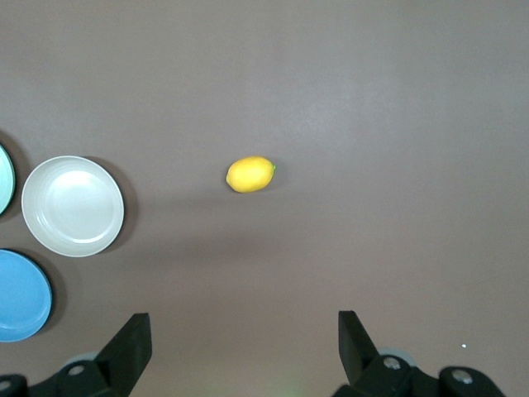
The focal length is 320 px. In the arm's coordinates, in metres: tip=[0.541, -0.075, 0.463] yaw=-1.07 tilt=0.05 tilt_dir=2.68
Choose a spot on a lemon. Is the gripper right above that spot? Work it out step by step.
Lemon: at (250, 174)
Spot straight below the gripper: (267, 196)
Offset right in the image ≈ -0.027 m
Offset up in the image ≈ 0.048 m
Image right, in the arm's axes = (cos(yaw), sin(yaw)) = (cos(-1.07), sin(-1.07)) = (0.480, -0.877)
Image up, in the arm's axes = (-sin(yaw), cos(yaw)) = (0.877, 0.480)
Move = offset right * image right + offset up * image up = -0.027 * (0.480, -0.877) + 0.048 * (0.877, 0.480) = (0.029, 0.047) m
Goal = tip + move = (0.541, -0.075) + (0.029, 0.047) = (0.570, -0.028) m
Distance to move = sqrt(0.029^2 + 0.047^2) = 0.055 m
Lined up (within 0.02 m)? 0.055 >= 0.02, so no
